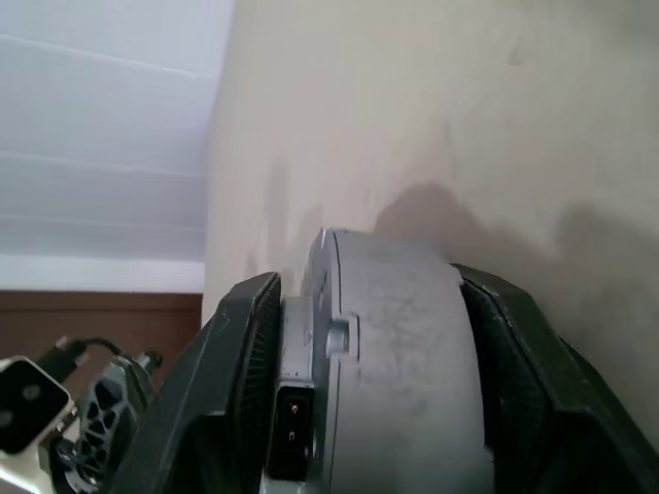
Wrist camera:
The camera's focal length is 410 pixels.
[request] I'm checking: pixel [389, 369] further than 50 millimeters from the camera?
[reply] Yes
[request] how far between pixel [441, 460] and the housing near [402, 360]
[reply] It comes to 17 millimeters.
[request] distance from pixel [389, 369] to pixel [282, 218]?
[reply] Close to 209 millimeters.
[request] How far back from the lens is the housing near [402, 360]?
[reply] 66 millimeters.
